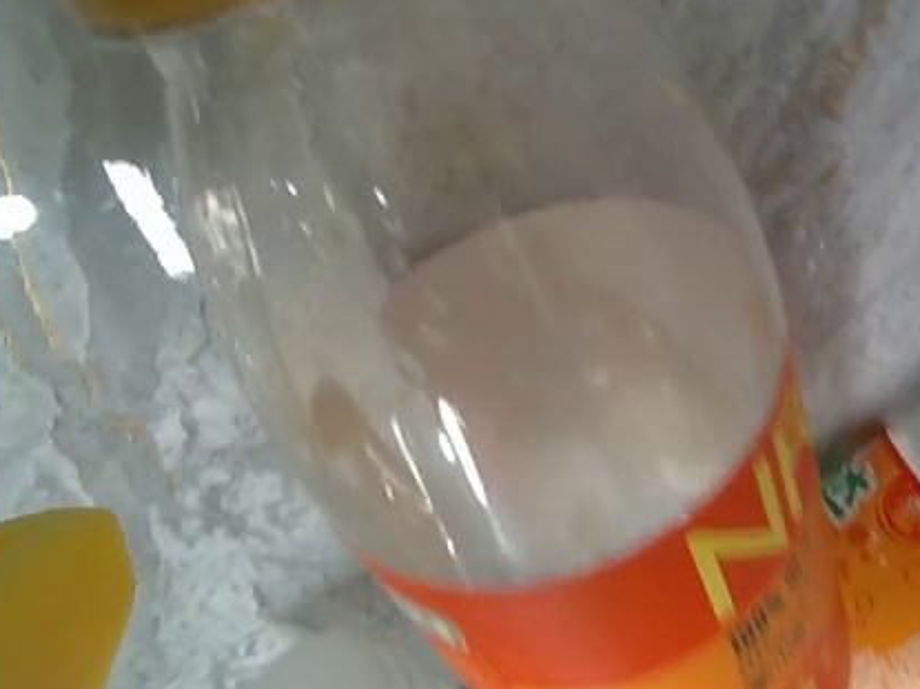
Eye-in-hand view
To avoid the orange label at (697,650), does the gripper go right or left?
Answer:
left
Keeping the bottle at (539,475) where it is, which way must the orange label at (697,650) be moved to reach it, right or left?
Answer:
left
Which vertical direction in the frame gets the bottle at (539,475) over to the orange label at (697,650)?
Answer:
down
